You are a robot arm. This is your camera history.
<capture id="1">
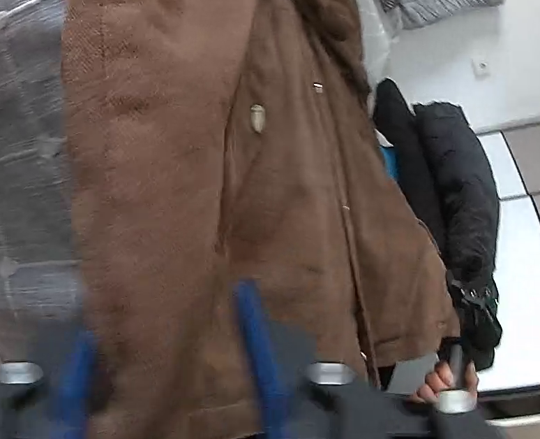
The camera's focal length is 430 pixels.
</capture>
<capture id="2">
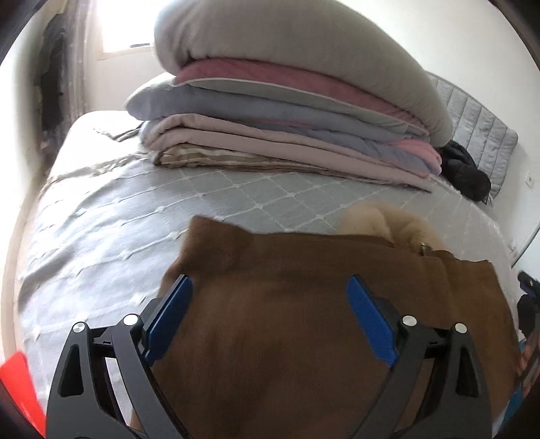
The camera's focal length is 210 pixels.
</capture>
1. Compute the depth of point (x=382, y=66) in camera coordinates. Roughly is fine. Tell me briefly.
Point (x=382, y=66) appears at a camera distance of 34 centimeters.
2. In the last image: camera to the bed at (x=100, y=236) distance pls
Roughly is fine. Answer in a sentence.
The image puts the bed at (x=100, y=236) at a depth of 23 centimeters.
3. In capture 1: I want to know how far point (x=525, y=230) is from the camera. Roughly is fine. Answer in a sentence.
Seen from the camera, point (x=525, y=230) lies at a depth of 142 centimeters.
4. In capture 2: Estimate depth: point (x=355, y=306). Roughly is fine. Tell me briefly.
Point (x=355, y=306) sits 10 centimeters from the camera.
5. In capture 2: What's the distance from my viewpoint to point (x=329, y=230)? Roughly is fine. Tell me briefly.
The z-distance from the camera to point (x=329, y=230) is 32 centimeters.
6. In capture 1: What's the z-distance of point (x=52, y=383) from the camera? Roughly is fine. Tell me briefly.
Point (x=52, y=383) lies at roughly 8 centimeters from the camera.
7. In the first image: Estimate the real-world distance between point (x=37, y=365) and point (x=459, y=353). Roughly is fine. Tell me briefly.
The 3D distance between point (x=37, y=365) and point (x=459, y=353) comes to 73 centimeters.
